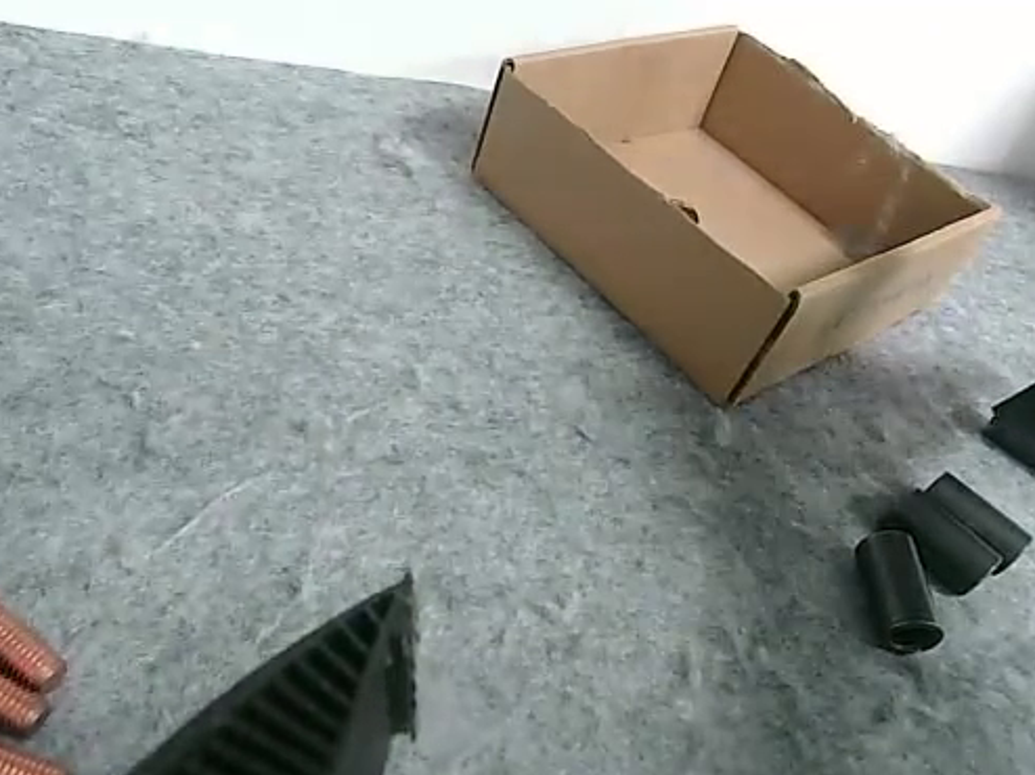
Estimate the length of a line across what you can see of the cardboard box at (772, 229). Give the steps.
Real size ≈ 17.0 cm
Edges: (578, 46), (880, 330)
Size in pixels = sqrt((880 - 578)^2 + (330 - 46)^2) = 415 px
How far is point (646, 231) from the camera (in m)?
0.342
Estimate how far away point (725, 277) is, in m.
0.323
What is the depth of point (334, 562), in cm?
25.3
